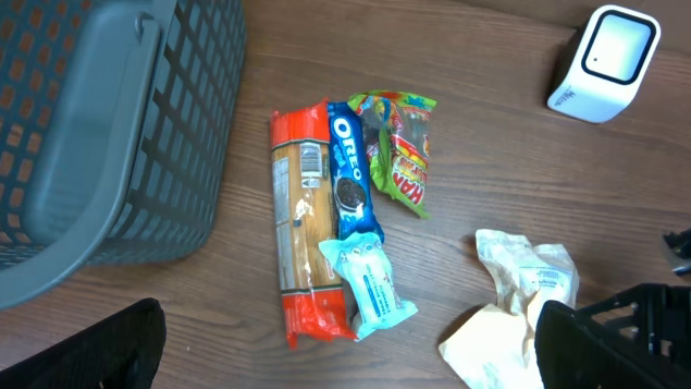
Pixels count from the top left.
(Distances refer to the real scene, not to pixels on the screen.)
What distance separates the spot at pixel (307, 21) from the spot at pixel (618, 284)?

approximately 57.0 centimetres

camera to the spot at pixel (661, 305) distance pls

approximately 30.3 centimetres

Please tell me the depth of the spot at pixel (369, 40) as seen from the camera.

approximately 53.8 centimetres

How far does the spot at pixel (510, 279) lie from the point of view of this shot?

approximately 41.7 centimetres

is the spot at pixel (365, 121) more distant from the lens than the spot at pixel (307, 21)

no

